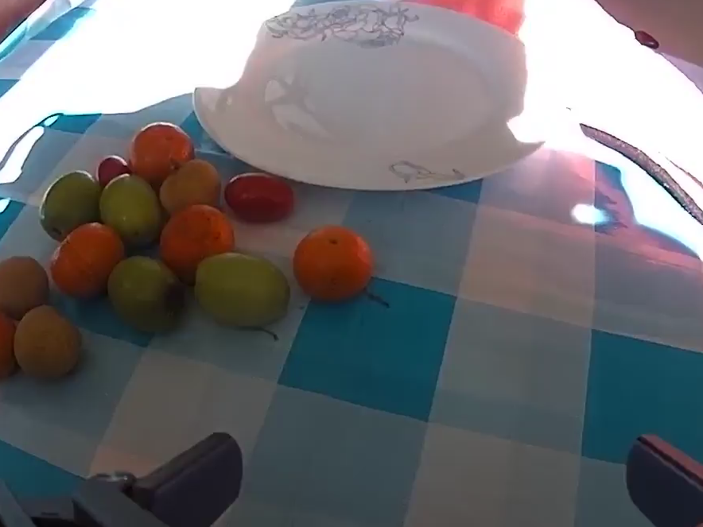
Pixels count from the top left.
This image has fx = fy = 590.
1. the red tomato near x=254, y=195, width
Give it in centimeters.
2.2 cm
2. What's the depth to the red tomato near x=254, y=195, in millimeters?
243 mm
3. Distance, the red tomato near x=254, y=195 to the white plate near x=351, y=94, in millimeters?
103 mm
